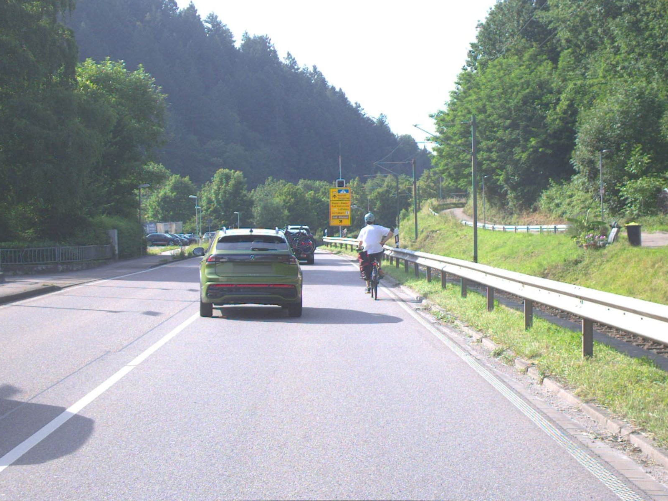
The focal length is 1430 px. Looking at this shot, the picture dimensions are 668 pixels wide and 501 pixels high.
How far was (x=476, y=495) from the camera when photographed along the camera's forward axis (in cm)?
813

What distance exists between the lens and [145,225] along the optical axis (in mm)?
64126

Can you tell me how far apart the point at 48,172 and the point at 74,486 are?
1652 inches

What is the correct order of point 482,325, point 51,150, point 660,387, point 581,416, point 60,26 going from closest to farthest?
point 581,416
point 660,387
point 482,325
point 51,150
point 60,26

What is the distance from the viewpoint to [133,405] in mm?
12021

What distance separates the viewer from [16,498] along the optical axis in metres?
7.93

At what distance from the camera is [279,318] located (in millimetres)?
23697

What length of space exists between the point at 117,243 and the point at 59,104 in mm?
7014

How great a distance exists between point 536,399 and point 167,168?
6051 cm

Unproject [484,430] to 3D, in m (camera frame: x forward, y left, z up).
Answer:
(10.85, -1.14, -1.35)

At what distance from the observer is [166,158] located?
72.8 metres

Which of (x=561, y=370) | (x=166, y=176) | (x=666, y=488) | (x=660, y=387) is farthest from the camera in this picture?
(x=166, y=176)

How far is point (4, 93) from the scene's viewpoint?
4993 cm

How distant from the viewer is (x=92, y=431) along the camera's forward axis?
10651 millimetres

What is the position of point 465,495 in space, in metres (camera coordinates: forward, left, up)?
(8.15, -0.75, -1.39)

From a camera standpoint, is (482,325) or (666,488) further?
(482,325)

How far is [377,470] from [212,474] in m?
1.04

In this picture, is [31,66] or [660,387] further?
[31,66]

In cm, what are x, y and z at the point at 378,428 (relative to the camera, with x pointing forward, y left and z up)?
(1091, -34, -134)

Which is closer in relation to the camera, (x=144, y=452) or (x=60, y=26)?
(x=144, y=452)

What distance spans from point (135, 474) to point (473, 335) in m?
11.9

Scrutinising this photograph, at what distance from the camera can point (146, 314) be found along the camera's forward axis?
2440 centimetres

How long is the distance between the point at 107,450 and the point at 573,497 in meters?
3.31
